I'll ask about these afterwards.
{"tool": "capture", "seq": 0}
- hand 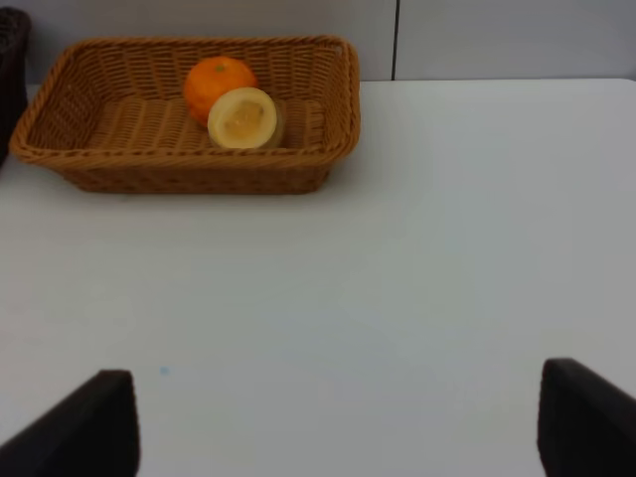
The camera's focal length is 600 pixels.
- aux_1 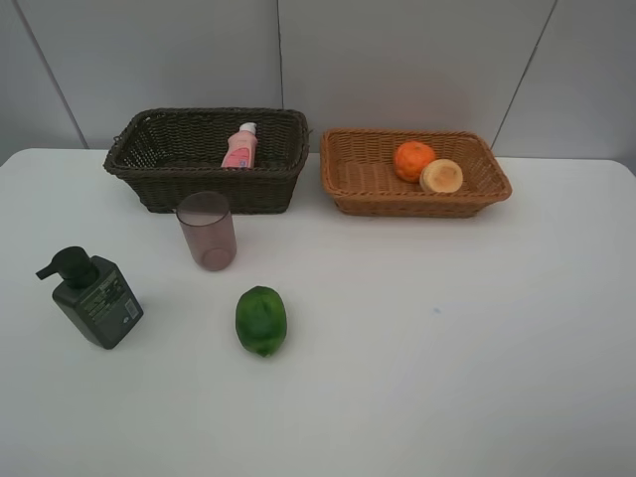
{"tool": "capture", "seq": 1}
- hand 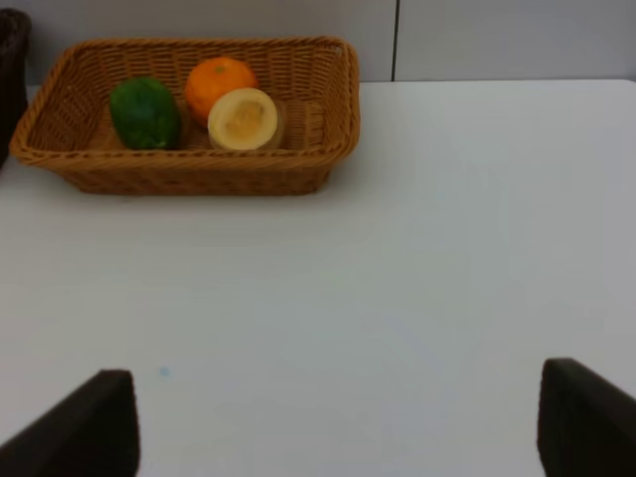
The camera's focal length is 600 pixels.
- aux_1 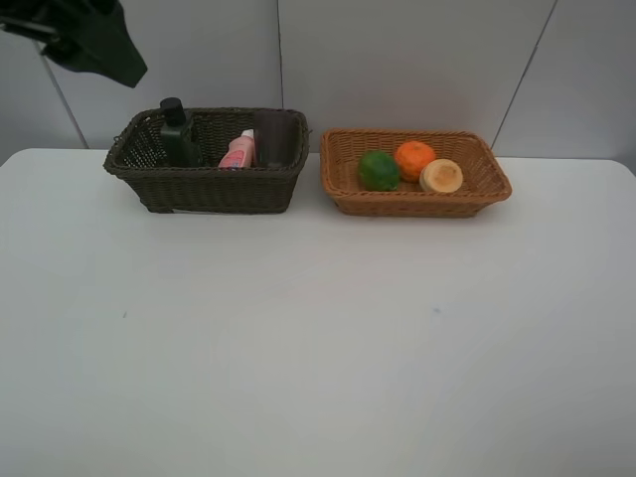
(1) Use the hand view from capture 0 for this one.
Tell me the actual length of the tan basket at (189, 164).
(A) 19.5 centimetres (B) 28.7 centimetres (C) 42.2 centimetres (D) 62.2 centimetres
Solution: (B)
